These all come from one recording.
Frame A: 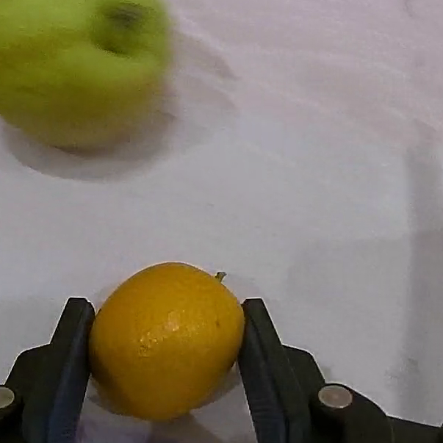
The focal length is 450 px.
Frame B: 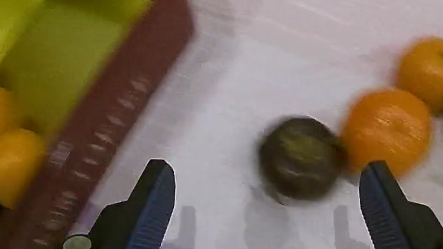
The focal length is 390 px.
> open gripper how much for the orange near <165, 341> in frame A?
That'd be about 3.4 centimeters.
